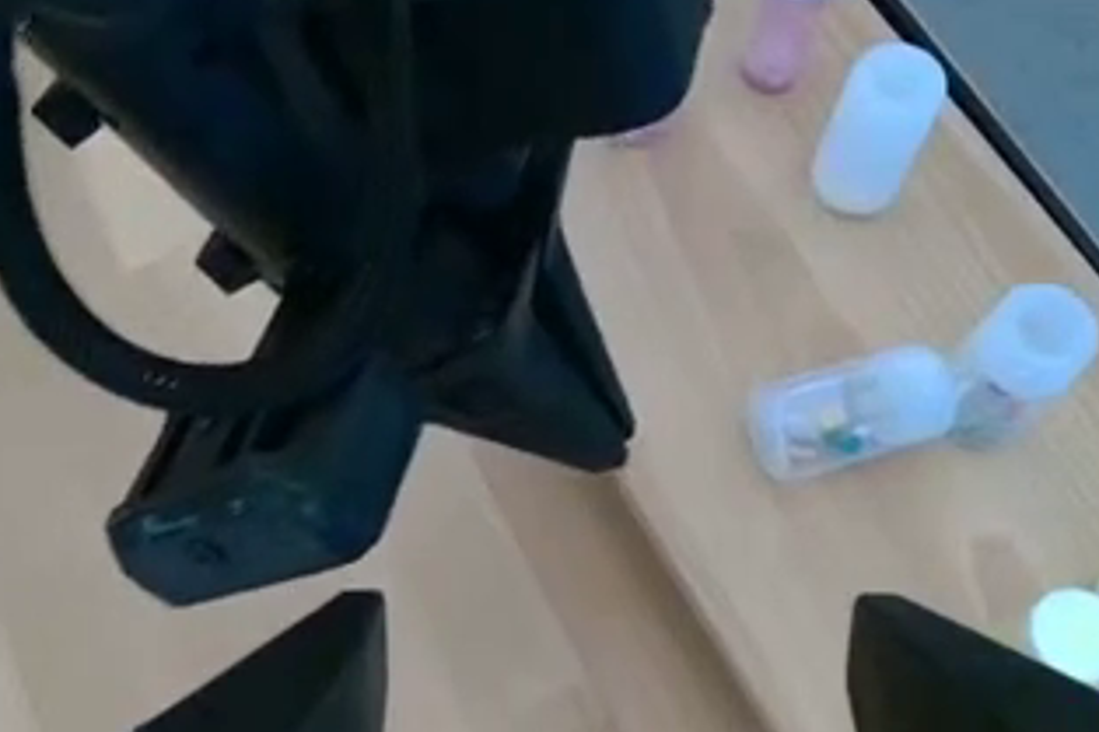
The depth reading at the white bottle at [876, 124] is 0.387m.
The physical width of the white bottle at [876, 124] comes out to 0.032m.
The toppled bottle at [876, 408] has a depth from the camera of 0.378m.
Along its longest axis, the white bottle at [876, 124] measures 0.066m.
